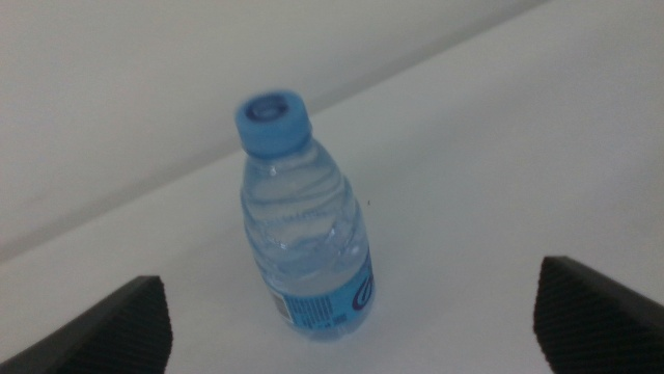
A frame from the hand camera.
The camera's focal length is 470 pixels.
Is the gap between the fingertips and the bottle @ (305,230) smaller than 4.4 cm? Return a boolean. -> False
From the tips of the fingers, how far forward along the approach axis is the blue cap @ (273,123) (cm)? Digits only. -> 8.3
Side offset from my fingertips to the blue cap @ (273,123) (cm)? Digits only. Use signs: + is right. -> -2.8
